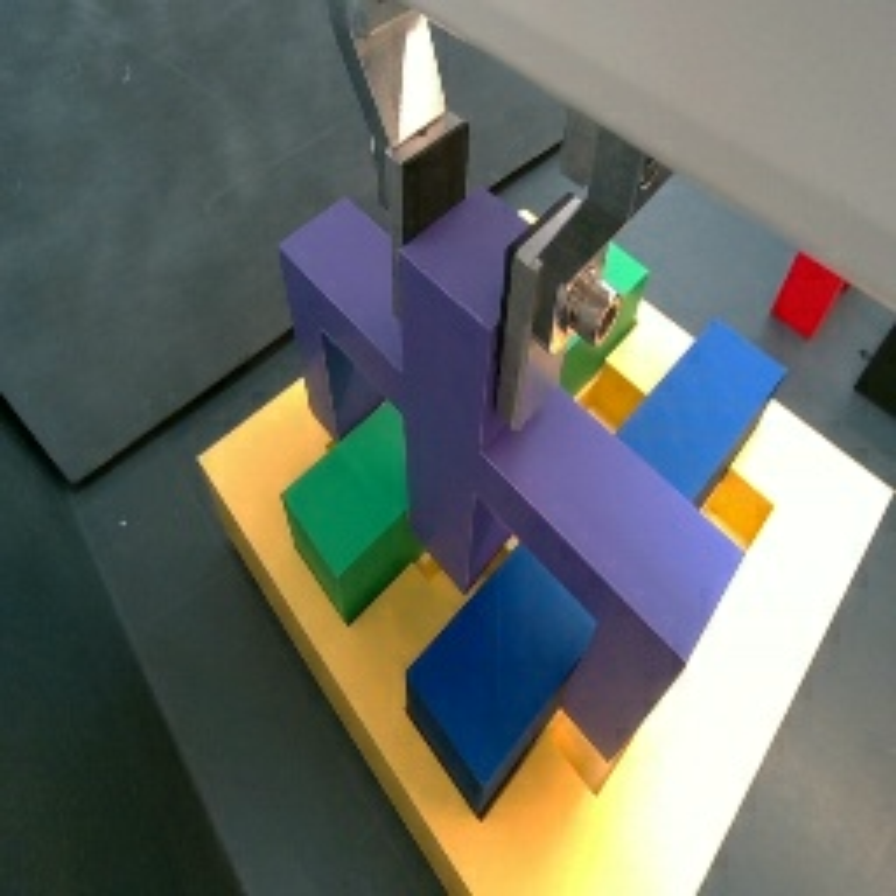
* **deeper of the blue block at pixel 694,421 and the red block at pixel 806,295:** the red block
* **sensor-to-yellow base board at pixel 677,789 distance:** 18.8 centimetres
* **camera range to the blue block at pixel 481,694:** 17.6 centimetres
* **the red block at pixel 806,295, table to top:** 3.2 centimetres
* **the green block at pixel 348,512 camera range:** 21.0 centimetres
